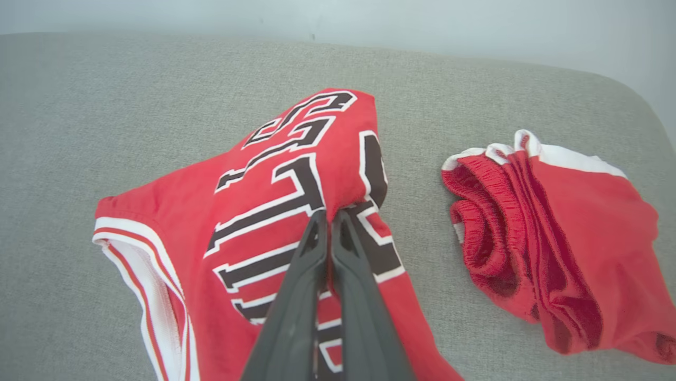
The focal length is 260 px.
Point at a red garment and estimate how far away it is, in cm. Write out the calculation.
Pixel: (555, 221)
Opposite edges: (536, 138), (584, 350)
Apparent size = sqrt((584 - 536)^2 + (350 - 138)^2) = 217 px
Physical size ≈ 14.4 cm
Distance = focal length * physical size / apparent size = 260 * 14.4 / 217 = 17.3 cm
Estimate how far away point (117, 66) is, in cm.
30.7
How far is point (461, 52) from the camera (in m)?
0.432
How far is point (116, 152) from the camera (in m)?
0.253
